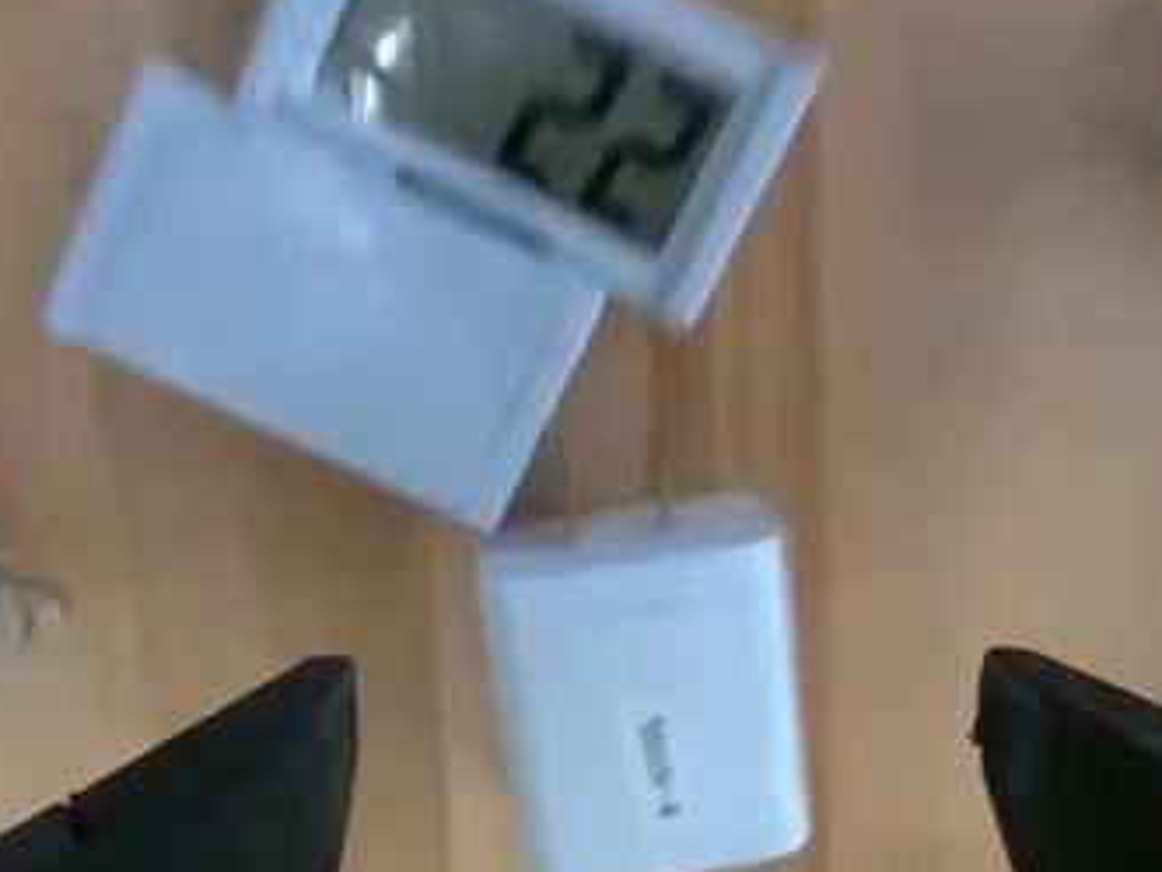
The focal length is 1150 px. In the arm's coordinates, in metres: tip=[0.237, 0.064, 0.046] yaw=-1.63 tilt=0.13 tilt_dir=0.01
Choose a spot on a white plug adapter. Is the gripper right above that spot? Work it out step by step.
White plug adapter: pixel (635, 597)
Going straight down, the gripper lands at: (672, 605)
Offset right in the image: about -0.005 m
Offset up in the image: about 0.001 m
Image right, in the arm's axes = (cos(yaw), sin(yaw)) = (cos(-1.63), sin(-1.63)) = (-0.059, -0.998)
Image up, in the arm's axes = (-sin(yaw), cos(yaw)) = (0.998, -0.059)
Move = offset right * image right + offset up * image up = -0.005 * (-0.059, -0.998) + 0.001 * (0.998, -0.059) = (0.001, 0.005) m
Goal = tip + move = (0.237, 0.064) + (0.001, 0.005) = (0.238, 0.069) m
Length of the move = sqrt(0.001^2 + 0.005^2) = 0.005 m
Lined up (within 0.02 m)? 0.005 < 0.02, so yes
